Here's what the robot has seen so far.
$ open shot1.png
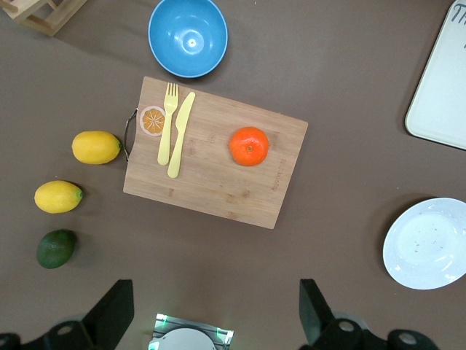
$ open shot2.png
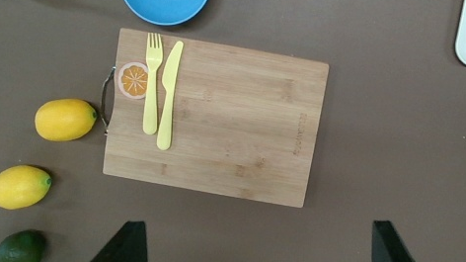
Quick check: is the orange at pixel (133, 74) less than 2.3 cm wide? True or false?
false
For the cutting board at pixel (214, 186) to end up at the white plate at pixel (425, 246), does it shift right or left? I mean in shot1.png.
right
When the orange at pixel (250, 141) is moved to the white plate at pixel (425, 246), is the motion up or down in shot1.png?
down
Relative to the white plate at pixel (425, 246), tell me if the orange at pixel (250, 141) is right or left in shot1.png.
left
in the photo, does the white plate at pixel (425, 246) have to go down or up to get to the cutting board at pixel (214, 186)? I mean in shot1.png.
up
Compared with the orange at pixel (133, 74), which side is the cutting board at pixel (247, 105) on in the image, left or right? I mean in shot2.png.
right
